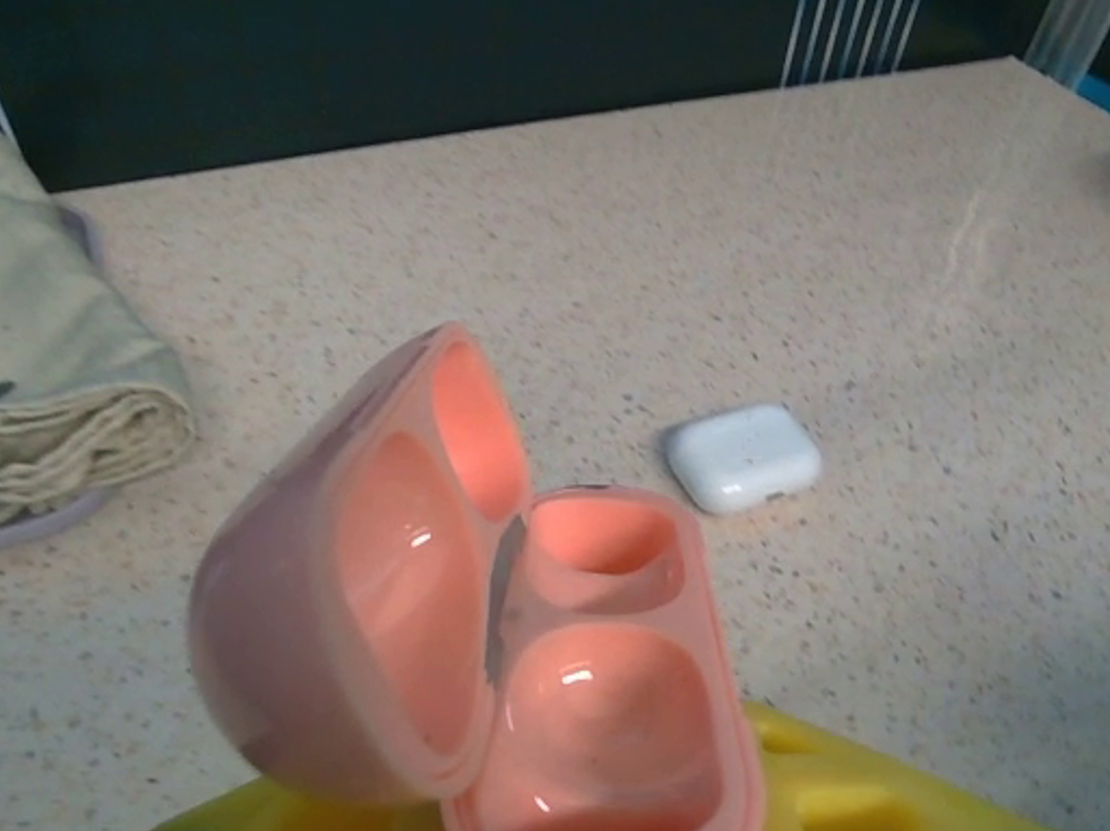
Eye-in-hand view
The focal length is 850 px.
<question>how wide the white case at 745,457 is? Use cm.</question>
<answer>5.7 cm.</answer>
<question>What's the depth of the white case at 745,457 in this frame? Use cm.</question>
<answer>33.8 cm.</answer>
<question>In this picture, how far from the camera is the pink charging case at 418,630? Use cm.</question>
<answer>6.1 cm.</answer>
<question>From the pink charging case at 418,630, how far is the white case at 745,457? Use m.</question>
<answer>0.287 m.</answer>
